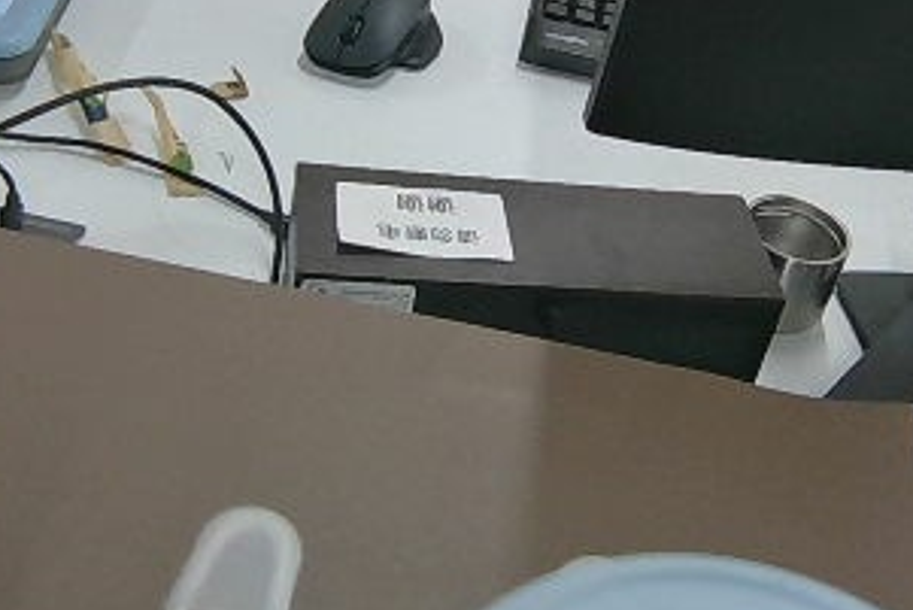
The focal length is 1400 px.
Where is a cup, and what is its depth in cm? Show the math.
Pixel: (805, 244)
Endpoints: (794, 198), (820, 320)
Apparent size = sqrt((820 - 794)^2 + (320 - 198)^2) = 125 px
True size: about 6.6 cm
Depth = focal length * true size / apparent size = 1400 * 6.6 / 125 = 73.9 cm
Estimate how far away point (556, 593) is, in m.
0.153
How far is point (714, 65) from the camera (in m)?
0.589
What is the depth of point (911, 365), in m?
0.673
